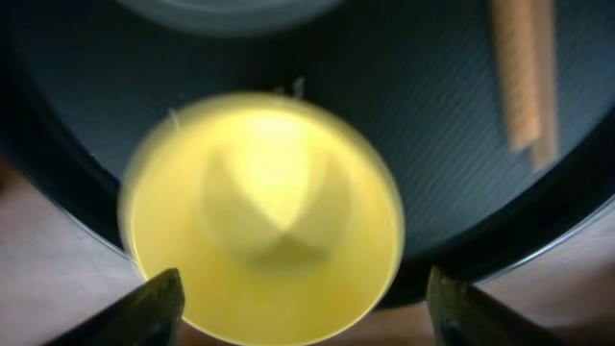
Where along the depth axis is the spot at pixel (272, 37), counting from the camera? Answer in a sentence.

I'd say 15.1 centimetres.

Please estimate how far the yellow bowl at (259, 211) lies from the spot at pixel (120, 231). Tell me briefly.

Somewhere around 8.1 centimetres.

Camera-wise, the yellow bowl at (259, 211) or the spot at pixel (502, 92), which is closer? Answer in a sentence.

That's the spot at pixel (502, 92).

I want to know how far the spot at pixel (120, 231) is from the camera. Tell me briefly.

Roughly 17.8 centimetres from the viewpoint.

